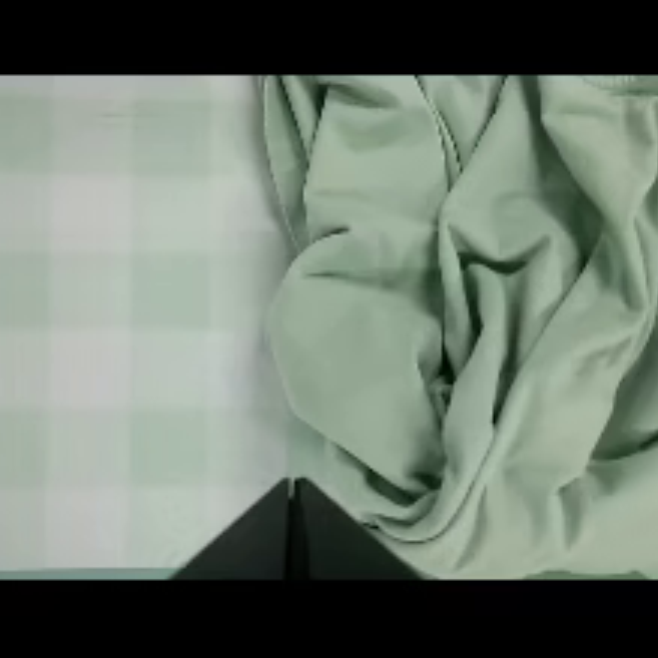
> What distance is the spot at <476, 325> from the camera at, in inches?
13.8in
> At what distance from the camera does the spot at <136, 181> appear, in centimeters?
35.2cm
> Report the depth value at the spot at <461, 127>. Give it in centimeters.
37.2cm
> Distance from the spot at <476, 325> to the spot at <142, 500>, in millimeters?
190mm
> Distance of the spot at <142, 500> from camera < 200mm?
no
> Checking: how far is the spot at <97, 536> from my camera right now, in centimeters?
33.8cm
